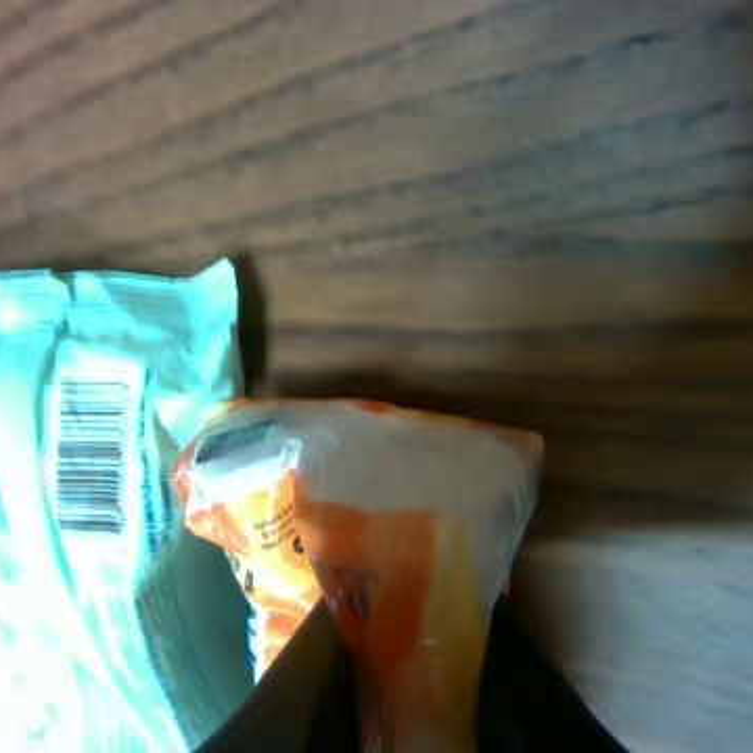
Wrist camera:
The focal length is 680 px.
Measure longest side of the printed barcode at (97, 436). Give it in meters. 0.023 meters
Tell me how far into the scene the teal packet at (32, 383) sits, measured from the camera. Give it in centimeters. 10.2 centimeters
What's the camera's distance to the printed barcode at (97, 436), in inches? 4.0 inches
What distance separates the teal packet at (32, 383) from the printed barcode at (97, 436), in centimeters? 1.3 centimeters
